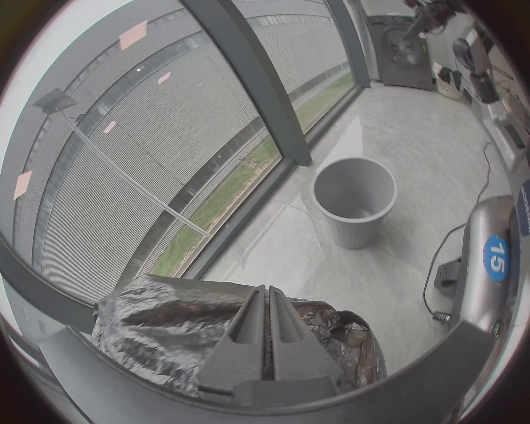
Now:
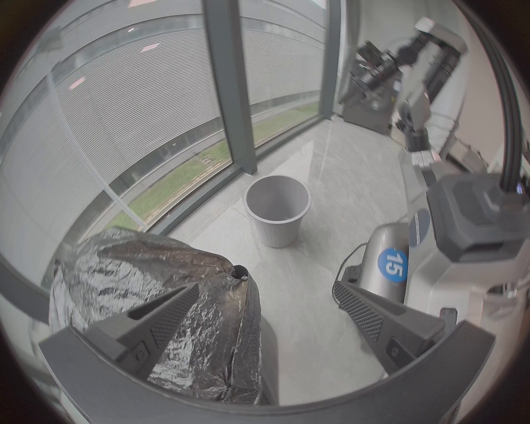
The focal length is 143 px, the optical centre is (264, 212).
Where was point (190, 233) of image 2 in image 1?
[252, 240]
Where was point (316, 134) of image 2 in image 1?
[363, 106]
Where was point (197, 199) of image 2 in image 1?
[253, 204]
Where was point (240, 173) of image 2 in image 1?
[294, 167]
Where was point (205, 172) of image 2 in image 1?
[256, 174]
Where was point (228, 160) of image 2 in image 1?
[275, 157]
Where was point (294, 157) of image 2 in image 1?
[348, 137]
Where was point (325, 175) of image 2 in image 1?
[390, 150]
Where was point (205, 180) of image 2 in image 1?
[258, 183]
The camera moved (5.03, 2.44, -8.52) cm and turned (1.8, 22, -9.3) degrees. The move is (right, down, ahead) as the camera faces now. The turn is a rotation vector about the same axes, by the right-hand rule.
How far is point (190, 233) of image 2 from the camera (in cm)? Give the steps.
Match in image 1: (252, 240)
Lens distortion: too large to triangulate
Estimated depth ≈ 68.3 cm
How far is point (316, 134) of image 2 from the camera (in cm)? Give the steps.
Match in image 1: (363, 106)
Lens distortion: too large to triangulate
Estimated depth ≈ 127.2 cm
